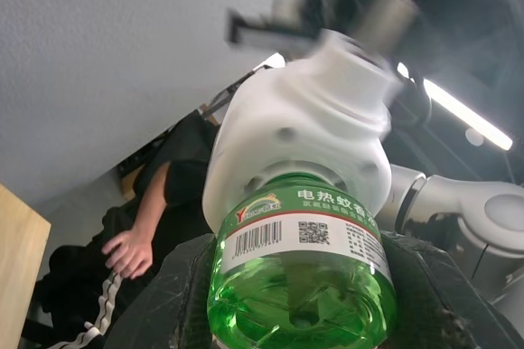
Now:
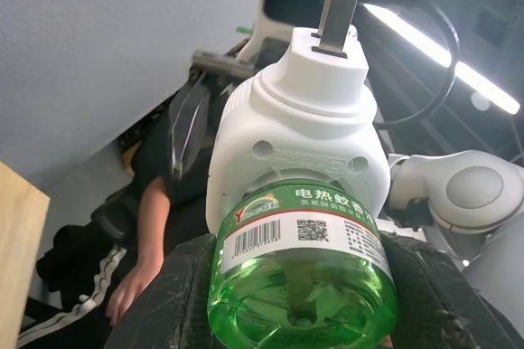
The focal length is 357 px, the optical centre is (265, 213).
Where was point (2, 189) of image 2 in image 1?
[3, 214]
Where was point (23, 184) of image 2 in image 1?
[25, 210]
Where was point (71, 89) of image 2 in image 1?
[78, 115]
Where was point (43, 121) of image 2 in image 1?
[48, 146]
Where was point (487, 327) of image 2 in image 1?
on the gripper
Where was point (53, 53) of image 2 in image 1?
[63, 81]
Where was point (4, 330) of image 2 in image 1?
out of view
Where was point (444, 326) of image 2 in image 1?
on the gripper
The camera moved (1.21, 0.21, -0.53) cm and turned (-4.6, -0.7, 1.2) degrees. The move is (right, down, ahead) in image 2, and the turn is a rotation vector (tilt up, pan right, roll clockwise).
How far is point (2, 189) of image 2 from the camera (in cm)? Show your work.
Match in image 1: (3, 214)
Lens distortion: small
Corrected for the turn = (3, 214) rotated by (4.6, 0.7, -1.2) degrees = (9, 191)
Parallax in x = 9 − 2 = 7 px, too small to triangulate
Depth by eye ≈ 38.9 cm
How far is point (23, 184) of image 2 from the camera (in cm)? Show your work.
Match in image 1: (25, 210)
Lens distortion: small
Corrected for the turn = (25, 210) rotated by (4.6, 0.7, -1.2) degrees = (30, 186)
Parallax in x = 30 − 23 = 7 px, too small to triangulate
Depth by eye ≈ 42.7 cm
